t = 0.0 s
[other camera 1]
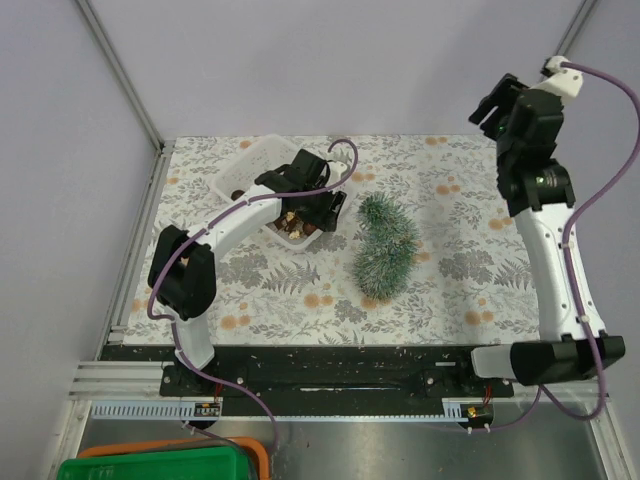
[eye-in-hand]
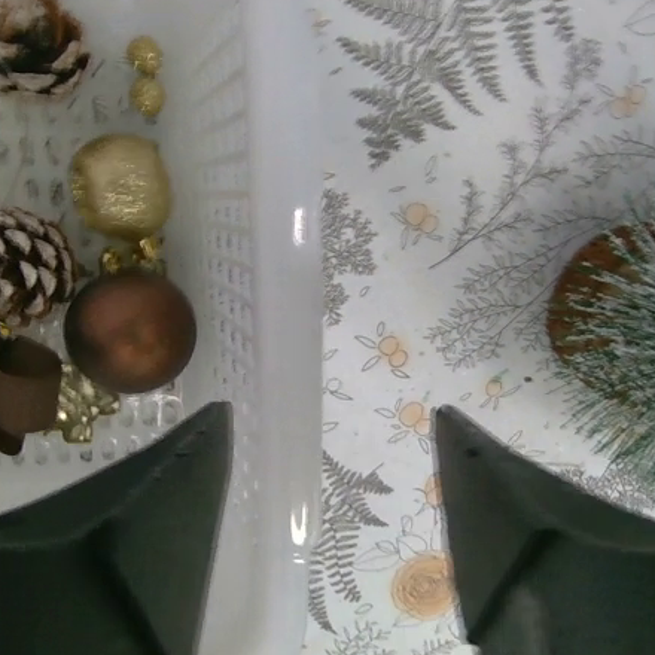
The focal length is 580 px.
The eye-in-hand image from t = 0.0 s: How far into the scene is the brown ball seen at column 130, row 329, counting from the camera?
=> The camera sees the brown ball seen at column 130, row 329 at a depth of 20.7 cm.
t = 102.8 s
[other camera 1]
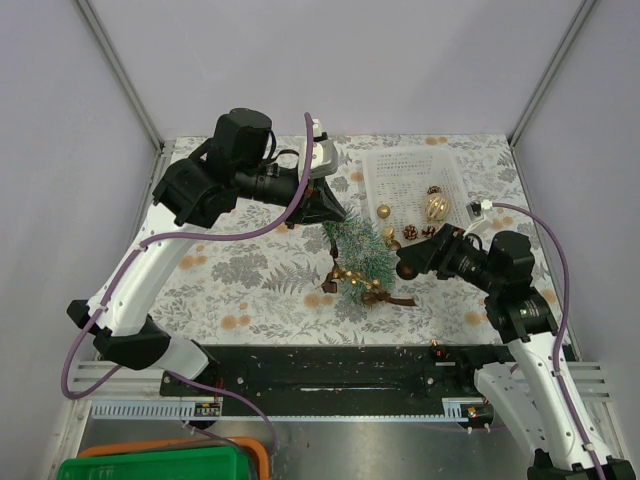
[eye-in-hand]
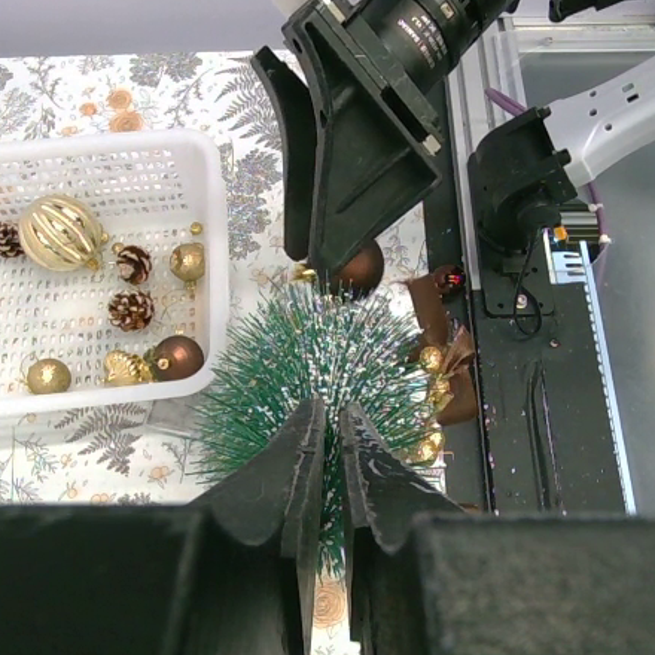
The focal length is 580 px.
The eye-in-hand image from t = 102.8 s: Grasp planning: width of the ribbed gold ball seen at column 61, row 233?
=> Width-wise, the ribbed gold ball seen at column 61, row 233 comes in at 8.1 cm.
